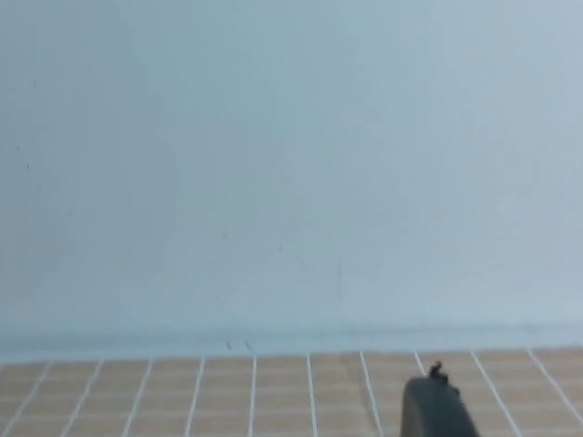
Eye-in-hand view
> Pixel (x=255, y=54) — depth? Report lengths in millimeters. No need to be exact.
676 mm.
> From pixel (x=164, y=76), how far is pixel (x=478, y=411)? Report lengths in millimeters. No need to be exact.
Around 357 mm, point to point.
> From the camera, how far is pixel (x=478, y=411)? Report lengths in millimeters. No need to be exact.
Around 647 mm.
